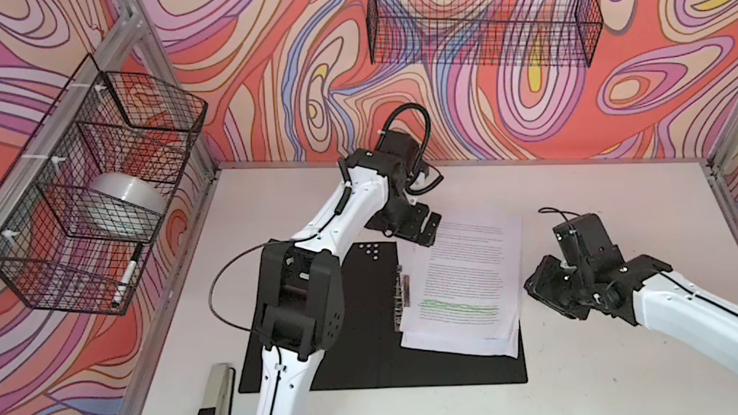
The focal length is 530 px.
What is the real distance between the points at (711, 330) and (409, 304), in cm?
55.2
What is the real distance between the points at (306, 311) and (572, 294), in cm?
37.0
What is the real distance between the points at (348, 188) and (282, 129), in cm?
55.5
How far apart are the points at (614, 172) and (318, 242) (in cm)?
83.5
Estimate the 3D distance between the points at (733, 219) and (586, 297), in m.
0.673
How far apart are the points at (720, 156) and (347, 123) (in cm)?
86.9
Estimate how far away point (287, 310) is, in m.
0.631
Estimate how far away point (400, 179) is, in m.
0.816
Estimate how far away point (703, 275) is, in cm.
105.3
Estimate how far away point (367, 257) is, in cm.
107.2
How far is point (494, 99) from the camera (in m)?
1.165
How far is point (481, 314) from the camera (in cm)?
97.7
